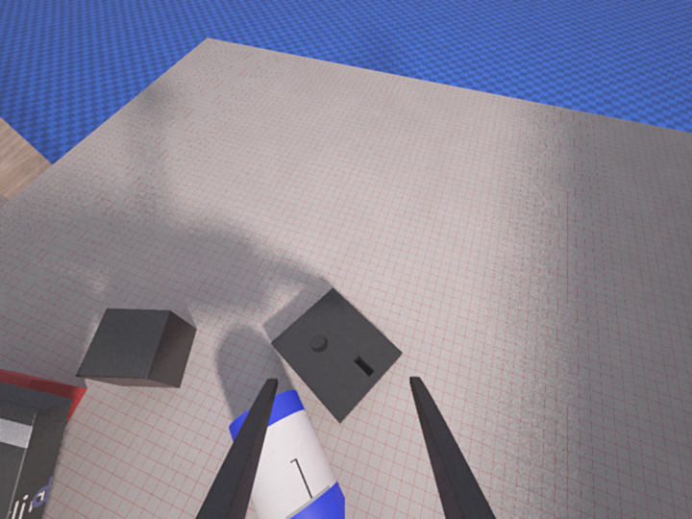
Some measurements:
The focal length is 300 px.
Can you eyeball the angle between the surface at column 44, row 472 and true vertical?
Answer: 0 deg
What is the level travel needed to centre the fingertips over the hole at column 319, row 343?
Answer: 41 mm
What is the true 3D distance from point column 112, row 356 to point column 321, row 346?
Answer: 146 mm
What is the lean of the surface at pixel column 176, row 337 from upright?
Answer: 0 deg
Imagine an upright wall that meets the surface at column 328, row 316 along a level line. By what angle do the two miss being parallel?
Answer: 90 deg
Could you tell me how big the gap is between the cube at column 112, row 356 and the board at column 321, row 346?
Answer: 70 mm
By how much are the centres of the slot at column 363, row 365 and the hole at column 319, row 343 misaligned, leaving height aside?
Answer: 40 mm
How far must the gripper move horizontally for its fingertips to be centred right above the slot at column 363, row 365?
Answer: 24 mm
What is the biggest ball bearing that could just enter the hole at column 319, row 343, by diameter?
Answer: 15 mm
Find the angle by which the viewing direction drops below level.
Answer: 60 deg
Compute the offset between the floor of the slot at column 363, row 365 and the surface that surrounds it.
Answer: 11 mm
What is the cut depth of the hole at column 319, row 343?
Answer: 3 mm
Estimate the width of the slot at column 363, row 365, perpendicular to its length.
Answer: 6 mm
